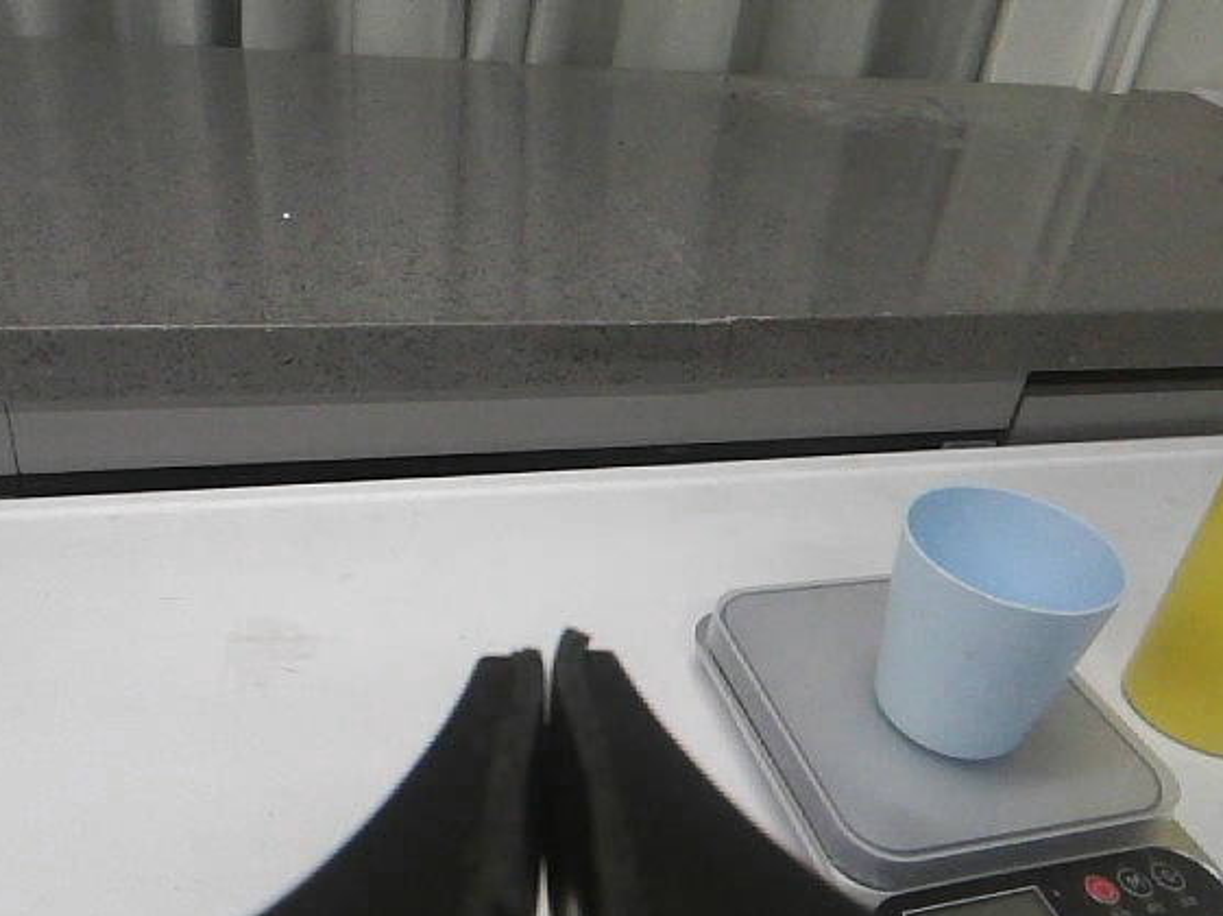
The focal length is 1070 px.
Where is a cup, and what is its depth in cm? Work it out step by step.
Location: (1025, 579)
Edges: (963, 757), (1028, 495)
Apparent size = √((1028 - 963)² + (757 - 495)²) = 270 px
Real size ≈ 10.0 cm
Distance = focal length × real size / apparent size = 1070 × 10.0 / 270 = 39.6 cm
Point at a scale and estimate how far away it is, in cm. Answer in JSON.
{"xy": [1045, 862], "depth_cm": 38.5}
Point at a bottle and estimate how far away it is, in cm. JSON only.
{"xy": [1184, 666], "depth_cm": 45.4}
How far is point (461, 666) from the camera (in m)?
0.478
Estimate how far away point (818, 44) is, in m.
1.172
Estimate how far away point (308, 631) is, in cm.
48.8
